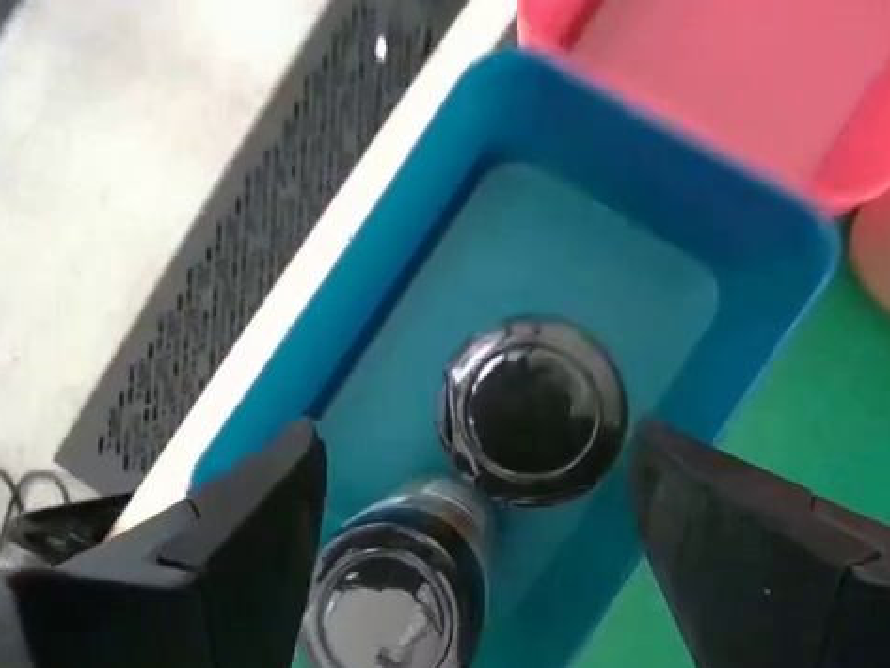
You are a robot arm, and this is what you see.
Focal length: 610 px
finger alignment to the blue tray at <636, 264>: Right: 3.1 inches, up: 0.1 inches
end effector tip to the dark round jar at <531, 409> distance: 1.4 inches
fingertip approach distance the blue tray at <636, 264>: 5.7 inches
